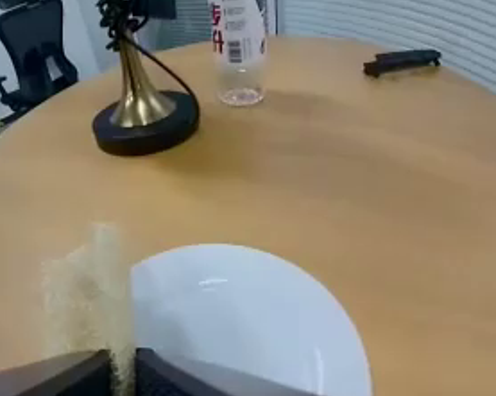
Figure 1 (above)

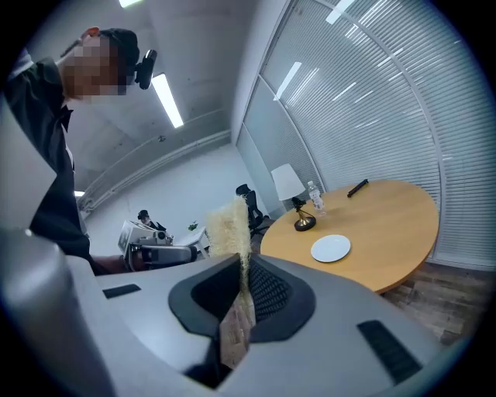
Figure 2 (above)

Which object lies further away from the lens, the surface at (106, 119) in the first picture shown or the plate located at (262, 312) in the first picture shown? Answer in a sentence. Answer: For the surface at (106, 119) in the first picture shown versus the plate located at (262, 312) in the first picture shown, the deeper object is the surface at (106, 119) in the first picture shown.
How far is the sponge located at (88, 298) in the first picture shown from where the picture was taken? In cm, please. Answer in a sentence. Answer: The distance between the camera and the sponge located at (88, 298) in the first picture shown comes out to 9.3 centimetres.
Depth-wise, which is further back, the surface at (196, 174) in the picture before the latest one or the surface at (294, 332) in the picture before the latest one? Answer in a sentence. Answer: Of the two, the surface at (196, 174) in the picture before the latest one and the surface at (294, 332) in the picture before the latest one, the farther is the surface at (196, 174) in the picture before the latest one.
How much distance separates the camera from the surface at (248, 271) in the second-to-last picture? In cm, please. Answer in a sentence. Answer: The image puts the surface at (248, 271) in the second-to-last picture at a depth of 16.8 centimetres.
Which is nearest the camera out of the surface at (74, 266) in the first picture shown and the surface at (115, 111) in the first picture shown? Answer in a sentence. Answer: Comparing the surface at (74, 266) in the first picture shown with the surface at (115, 111) in the first picture shown, the nearer to the camera is the surface at (74, 266) in the first picture shown.
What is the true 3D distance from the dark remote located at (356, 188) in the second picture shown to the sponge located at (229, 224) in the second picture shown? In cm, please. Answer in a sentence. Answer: The 3D distance between the dark remote located at (356, 188) in the second picture shown and the sponge located at (229, 224) in the second picture shown comes to 98.3 centimetres.
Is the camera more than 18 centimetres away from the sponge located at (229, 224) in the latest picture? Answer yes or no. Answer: no
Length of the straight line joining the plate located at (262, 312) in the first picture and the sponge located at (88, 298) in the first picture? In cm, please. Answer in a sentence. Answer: The distance of the plate located at (262, 312) in the first picture from the sponge located at (88, 298) in the first picture is about 9.6 centimetres.
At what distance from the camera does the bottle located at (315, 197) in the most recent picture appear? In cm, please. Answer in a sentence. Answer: The camera sees the bottle located at (315, 197) in the most recent picture at a depth of 64.9 centimetres.
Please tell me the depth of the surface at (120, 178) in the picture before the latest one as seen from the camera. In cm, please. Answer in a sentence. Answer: Looking through the camera, the surface at (120, 178) in the picture before the latest one is about 24.5 centimetres away.
